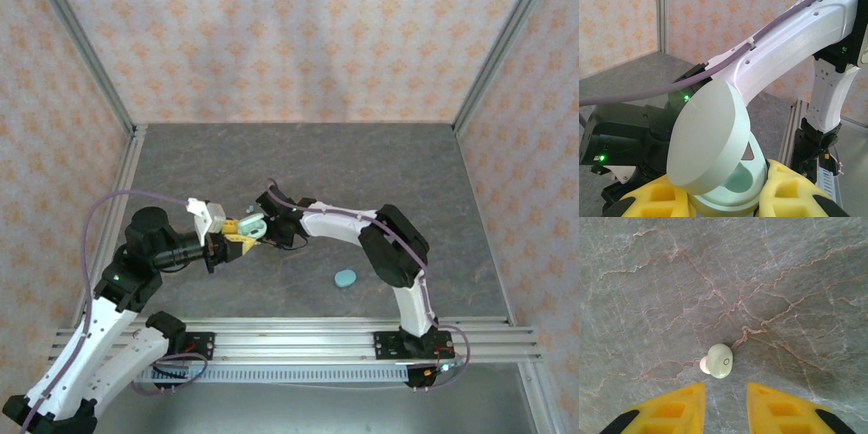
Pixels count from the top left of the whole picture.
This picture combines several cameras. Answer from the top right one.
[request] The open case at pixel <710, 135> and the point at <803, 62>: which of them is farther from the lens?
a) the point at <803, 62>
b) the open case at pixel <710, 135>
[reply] a
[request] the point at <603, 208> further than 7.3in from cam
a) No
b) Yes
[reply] b
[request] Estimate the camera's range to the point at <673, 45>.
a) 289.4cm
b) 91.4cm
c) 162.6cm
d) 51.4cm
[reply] b
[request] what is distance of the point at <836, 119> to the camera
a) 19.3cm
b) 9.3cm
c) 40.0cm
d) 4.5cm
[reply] c
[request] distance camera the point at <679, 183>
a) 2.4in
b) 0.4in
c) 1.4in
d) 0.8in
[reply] a
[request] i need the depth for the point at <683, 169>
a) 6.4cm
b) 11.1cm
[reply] a
